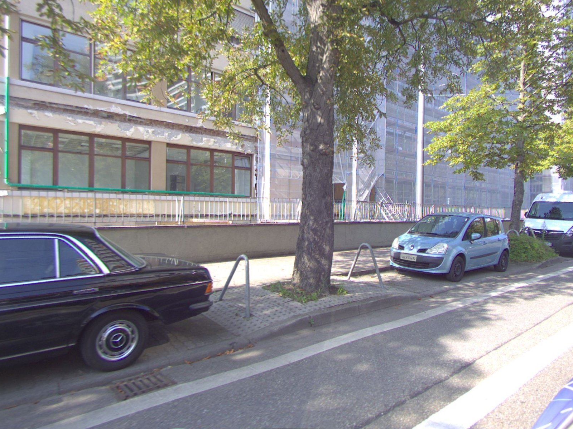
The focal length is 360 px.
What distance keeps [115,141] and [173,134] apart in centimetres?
270

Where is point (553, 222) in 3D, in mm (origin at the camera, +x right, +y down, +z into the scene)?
(10208, 303, 13507)

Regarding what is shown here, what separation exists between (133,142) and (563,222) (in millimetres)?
18769

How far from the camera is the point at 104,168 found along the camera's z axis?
21576mm

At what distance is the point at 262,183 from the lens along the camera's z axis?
2152 centimetres

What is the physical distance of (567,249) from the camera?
13.2 m

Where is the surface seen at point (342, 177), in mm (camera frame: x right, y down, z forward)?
(3652, -2311, 23170)

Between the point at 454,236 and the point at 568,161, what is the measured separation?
12.9m

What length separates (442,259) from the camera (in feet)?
26.2

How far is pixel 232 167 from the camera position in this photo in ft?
66.5

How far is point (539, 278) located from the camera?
28.3ft

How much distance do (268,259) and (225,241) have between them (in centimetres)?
132

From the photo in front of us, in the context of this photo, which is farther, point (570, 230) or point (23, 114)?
point (23, 114)

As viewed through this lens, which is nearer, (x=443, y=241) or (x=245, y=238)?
(x=443, y=241)

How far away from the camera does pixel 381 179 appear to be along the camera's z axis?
25024 millimetres

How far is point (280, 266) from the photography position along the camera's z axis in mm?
8961

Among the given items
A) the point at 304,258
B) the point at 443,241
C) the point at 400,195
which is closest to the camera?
the point at 304,258

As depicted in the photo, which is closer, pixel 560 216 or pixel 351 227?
pixel 351 227

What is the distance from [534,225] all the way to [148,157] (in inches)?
676

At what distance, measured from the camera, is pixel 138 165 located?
76.0ft

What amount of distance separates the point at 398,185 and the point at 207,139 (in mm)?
15045

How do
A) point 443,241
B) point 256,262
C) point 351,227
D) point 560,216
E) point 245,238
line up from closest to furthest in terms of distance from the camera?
point 443,241 → point 256,262 → point 245,238 → point 351,227 → point 560,216

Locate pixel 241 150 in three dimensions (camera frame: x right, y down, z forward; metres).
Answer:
(-2.54, -3.54, 20.26)
